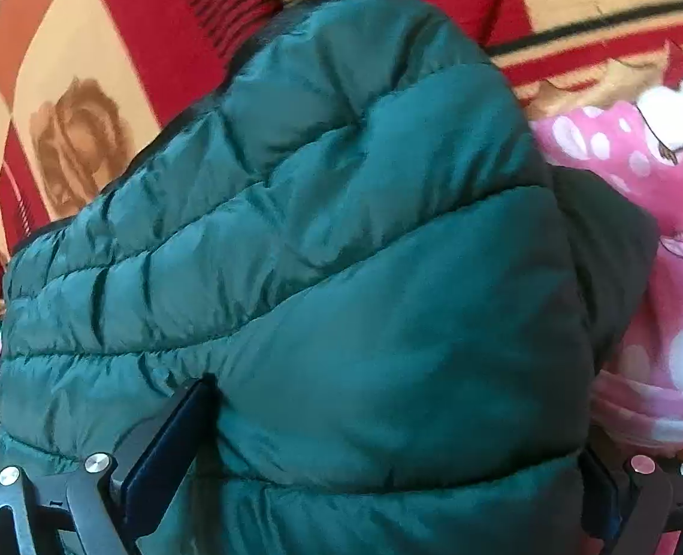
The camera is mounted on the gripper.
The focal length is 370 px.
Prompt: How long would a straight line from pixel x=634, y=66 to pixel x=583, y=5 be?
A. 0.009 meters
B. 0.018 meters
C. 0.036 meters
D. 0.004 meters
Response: C.

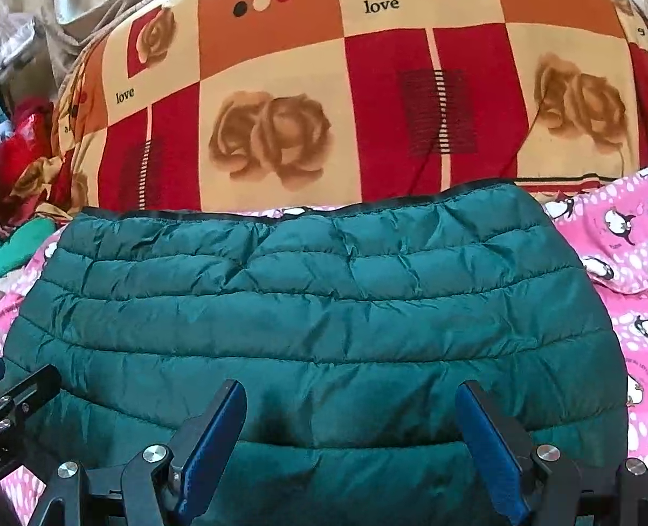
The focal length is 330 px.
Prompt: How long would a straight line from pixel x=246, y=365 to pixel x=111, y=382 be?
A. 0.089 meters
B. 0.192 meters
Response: A.

